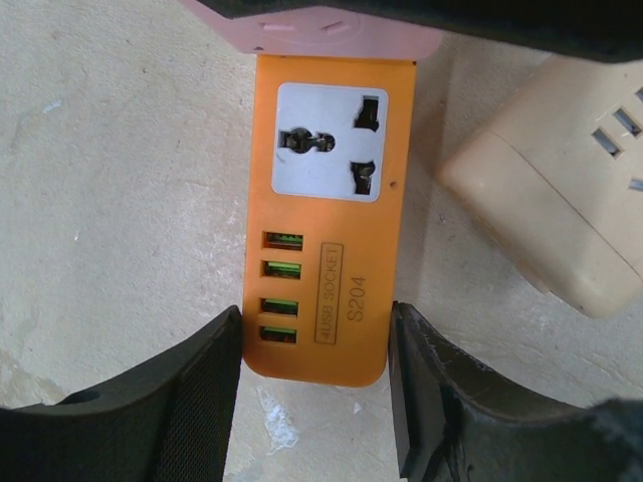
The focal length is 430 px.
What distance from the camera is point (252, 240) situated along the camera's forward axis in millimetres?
139

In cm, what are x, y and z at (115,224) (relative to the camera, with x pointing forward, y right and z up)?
(18.2, -8.5, 0.7)

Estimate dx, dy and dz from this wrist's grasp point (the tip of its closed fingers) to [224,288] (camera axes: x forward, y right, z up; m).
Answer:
(0.030, -0.040, 0.006)

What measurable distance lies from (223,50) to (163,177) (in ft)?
0.178

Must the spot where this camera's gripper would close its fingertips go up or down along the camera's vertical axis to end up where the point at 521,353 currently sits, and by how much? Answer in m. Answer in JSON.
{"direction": "down", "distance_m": 0.018}

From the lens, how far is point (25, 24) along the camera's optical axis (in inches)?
6.97

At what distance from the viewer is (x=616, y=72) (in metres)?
0.093

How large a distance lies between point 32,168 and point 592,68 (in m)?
0.203

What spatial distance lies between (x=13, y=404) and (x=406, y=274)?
187mm

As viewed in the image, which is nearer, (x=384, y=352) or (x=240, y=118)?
(x=384, y=352)

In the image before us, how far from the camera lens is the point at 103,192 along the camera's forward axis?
18.1 centimetres

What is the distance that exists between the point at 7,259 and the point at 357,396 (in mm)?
161

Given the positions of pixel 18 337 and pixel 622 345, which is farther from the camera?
pixel 18 337

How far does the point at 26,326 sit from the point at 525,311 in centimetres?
21.1

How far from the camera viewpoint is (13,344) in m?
0.198

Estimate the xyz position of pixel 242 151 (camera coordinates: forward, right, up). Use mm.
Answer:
(169, -30, 35)

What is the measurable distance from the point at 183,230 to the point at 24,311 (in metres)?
0.084

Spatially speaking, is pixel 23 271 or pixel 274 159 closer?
pixel 274 159

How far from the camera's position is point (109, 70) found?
0.174 metres

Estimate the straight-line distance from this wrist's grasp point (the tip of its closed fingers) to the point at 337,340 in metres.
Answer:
0.013

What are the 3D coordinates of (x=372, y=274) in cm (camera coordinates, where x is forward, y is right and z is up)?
(13.4, 1.6, -1.0)

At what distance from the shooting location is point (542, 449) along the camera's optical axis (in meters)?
0.046

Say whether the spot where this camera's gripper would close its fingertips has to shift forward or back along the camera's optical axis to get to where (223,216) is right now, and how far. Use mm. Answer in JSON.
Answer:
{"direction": "forward", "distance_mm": 26}

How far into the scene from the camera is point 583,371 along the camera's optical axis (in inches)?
6.25

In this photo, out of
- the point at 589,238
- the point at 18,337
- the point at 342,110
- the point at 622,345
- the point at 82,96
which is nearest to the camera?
the point at 589,238

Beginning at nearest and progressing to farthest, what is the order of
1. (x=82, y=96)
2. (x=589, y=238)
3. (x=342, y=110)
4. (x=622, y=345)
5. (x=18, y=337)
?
(x=589, y=238) → (x=342, y=110) → (x=622, y=345) → (x=82, y=96) → (x=18, y=337)

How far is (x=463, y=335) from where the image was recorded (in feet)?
0.533
